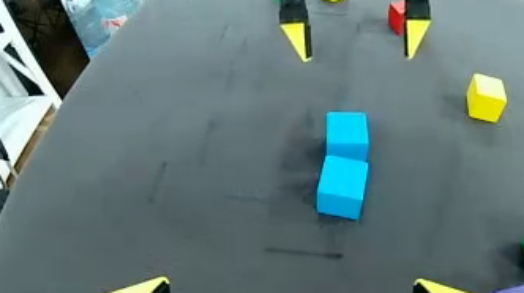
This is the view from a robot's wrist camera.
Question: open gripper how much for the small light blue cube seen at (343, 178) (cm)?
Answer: 2.9 cm

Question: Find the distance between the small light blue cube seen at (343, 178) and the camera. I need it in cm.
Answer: 21.6 cm

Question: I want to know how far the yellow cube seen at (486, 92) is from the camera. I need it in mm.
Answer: 254 mm

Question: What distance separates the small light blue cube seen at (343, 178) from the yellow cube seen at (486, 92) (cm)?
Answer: 16.3 cm

